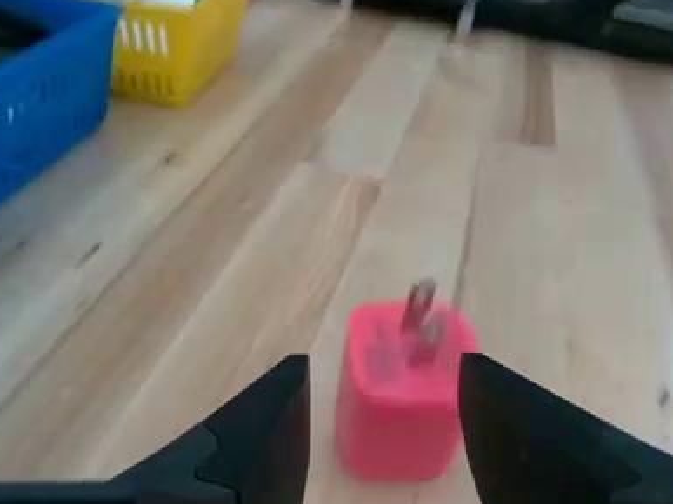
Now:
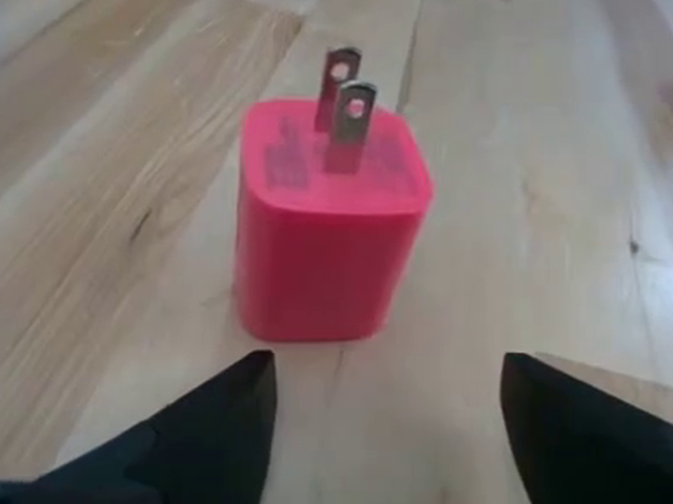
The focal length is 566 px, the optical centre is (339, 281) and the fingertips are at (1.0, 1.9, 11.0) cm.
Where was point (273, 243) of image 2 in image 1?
[369, 421]
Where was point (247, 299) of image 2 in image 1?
[347, 453]
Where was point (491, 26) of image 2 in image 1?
[541, 181]
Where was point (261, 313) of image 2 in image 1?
[356, 464]
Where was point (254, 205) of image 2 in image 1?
[356, 393]
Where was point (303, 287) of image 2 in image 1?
[389, 448]
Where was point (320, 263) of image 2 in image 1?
[403, 433]
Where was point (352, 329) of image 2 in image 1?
[423, 478]
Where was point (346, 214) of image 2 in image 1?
[423, 404]
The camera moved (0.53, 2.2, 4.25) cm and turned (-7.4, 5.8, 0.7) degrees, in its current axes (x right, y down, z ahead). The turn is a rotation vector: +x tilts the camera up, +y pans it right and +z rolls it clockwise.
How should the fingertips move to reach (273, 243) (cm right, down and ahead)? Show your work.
Match in image 1: (369, 421)
Lens distortion: small
With the camera's turn undone = (369, 421) rotated by (7.4, -5.8, -0.7) degrees = (313, 345)
Disparity in y = 345 - 243 = 102 px
Pixels from centre = 345 - 281 = 64 px
Depth = (focal length * move down - pixels from centre * move ahead) / disparity = (566 * 2.2 - 64 * 4.25) / 102 = (1245.2 - 272) / 102 = 973.2 / 102 = 9.5 cm
Right of the camera = (x - centre x) * depth / focal length = (273 - 339) * 9.5 / 566 = -1.1 cm
Down from the camera = (y - centre y) * depth / focal length = (243 - 281) * 9.5 / 566 = -0.6 cm
Offset = (right, down, depth) - fingertips = (-1.1, -0.6, 9.5) - (1.0, 1.9, 11.0) = (-2.1, -2.5, -1.5) cm
Would the fingertips close on that exact spot? no
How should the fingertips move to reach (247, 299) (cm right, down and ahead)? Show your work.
Match in image 1: (347, 453)
Lens distortion: small
With the camera's turn undone = (347, 453) rotated by (7.4, -5.8, -0.7) degrees = (292, 376)
Disparity in y = 376 - 299 = 77 px
Pixels from centre = 376 - 281 = 95 px
Depth = (focal length * move down - pixels from centre * move ahead) / disparity = (566 * 2.2 - 95 * 4.25) / 77 = (1245.2 - 403.75) / 77 = 841.45 / 77 = 10.9 cm
Right of the camera = (x - centre x) * depth / focal length = (247 - 339) * 10.9 / 566 = -1.8 cm
Down from the camera = (y - centre y) * depth / focal length = (299 - 281) * 10.9 / 566 = 0.3 cm
Offset = (right, down, depth) - fingertips = (-1.8, 0.3, 10.9) - (1.0, 1.9, 11.0) = (-2.8, -1.6, -0.1) cm
Would the fingertips close on that exact spot? maybe
